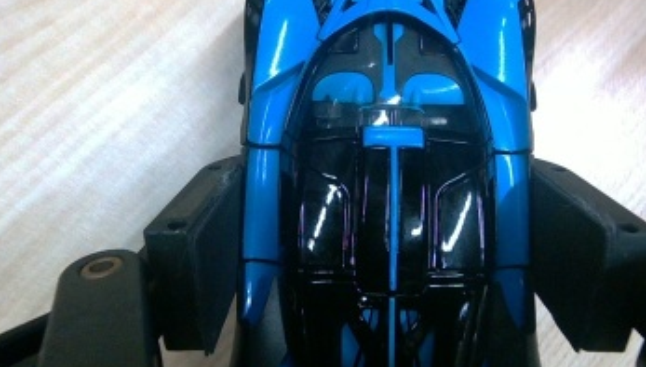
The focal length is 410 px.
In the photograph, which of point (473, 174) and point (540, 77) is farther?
point (540, 77)

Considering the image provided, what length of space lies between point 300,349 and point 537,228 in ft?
0.173

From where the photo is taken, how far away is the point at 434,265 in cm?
7.6

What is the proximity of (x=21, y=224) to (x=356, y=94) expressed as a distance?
102 millimetres

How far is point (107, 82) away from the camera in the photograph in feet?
0.394

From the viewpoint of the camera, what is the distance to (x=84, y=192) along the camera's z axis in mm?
117

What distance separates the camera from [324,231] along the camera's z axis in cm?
7.9

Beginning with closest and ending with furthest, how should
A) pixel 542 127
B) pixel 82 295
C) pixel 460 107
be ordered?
pixel 82 295, pixel 460 107, pixel 542 127

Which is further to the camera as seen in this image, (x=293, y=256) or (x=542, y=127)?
(x=542, y=127)

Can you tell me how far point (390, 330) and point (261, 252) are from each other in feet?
0.095

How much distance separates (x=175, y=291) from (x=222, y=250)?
0.012m

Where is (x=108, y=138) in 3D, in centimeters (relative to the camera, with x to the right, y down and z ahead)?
(-6.1, -1.3, 11.8)

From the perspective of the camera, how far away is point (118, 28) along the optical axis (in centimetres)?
12.2

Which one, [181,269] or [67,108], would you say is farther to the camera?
[67,108]

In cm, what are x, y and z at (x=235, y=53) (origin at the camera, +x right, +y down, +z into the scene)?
(-2.6, -3.9, 12.1)

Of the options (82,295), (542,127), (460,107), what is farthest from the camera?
(542,127)

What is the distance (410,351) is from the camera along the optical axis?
75mm

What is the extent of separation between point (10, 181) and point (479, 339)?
5.06 inches

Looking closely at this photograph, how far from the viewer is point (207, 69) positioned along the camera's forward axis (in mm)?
120

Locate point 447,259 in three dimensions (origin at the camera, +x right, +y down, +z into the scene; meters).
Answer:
(0.024, 0.014, 0.076)

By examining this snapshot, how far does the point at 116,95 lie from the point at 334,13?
2.86 inches

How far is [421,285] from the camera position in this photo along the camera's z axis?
0.247ft

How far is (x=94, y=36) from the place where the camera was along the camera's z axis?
0.400 ft
